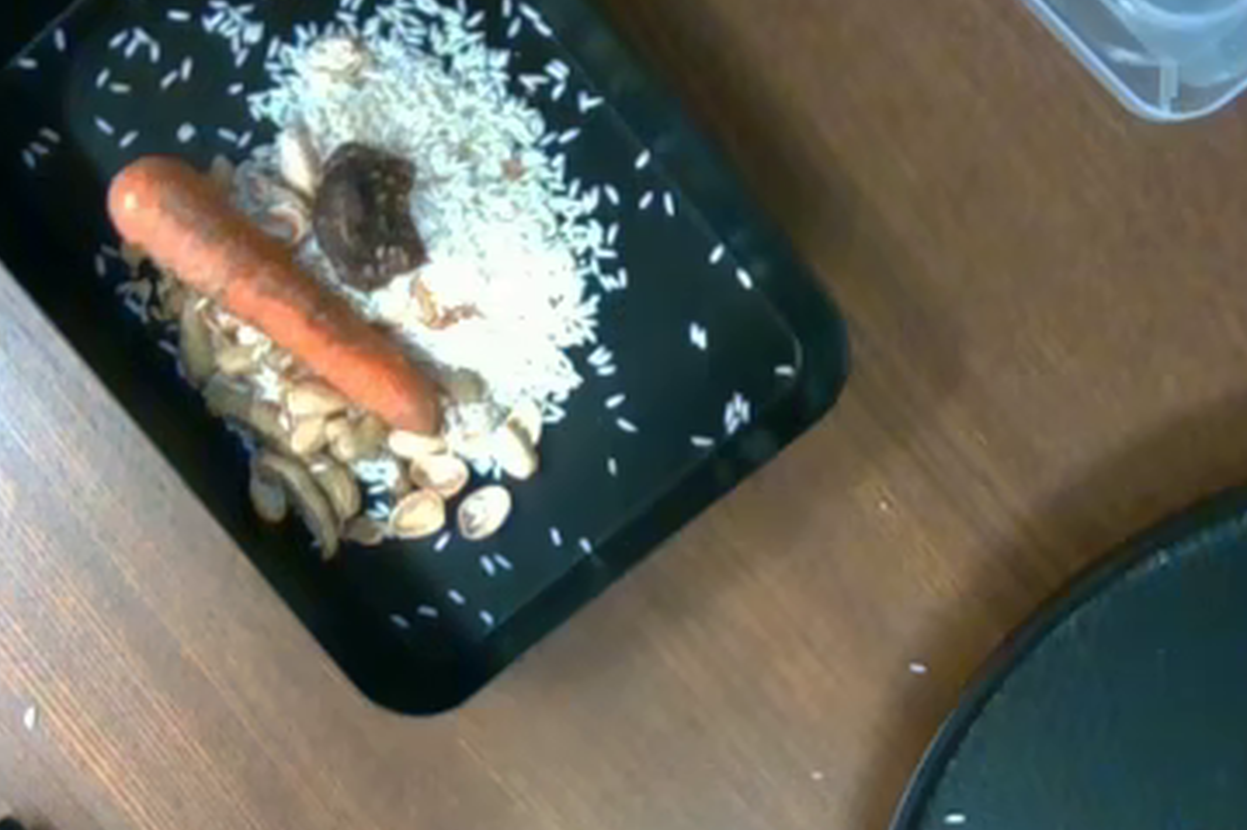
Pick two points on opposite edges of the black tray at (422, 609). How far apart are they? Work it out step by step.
Physical size: about 19.5 cm
Opposite edges: (125, 404), (592, 15)
Apparent size = sqrt((592 - 125)^2 + (404 - 15)^2) = 608 px
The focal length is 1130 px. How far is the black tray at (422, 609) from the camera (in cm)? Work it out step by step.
Distance = focal length * physical size / apparent size = 1130 * 19.5 / 608 = 36.2 cm
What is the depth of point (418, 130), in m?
0.36
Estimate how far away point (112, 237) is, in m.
0.38
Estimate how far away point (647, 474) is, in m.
0.38
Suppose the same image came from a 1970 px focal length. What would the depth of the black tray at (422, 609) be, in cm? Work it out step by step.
Distance = focal length * physical size / apparent size = 1970 * 19.5 / 608 = 63.2 cm
